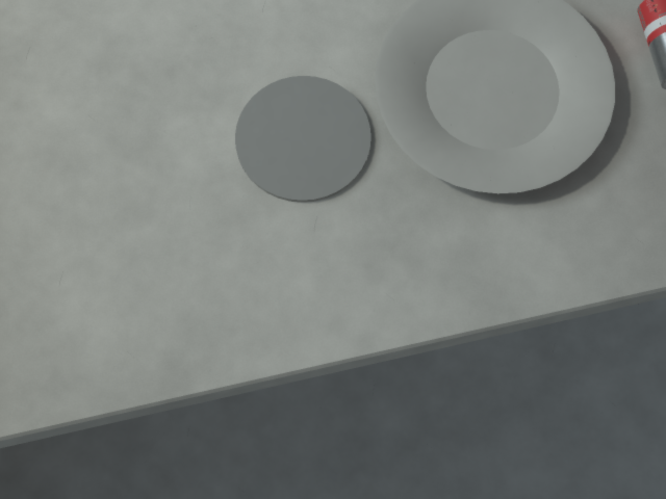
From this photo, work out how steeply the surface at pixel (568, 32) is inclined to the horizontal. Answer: 12 deg
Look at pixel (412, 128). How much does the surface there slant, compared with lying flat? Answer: 12 deg
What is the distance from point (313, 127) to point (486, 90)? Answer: 12.4 cm
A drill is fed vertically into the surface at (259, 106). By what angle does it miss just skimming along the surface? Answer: 90 deg
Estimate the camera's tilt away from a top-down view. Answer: 18 deg
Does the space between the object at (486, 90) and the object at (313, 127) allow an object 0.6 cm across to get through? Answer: yes
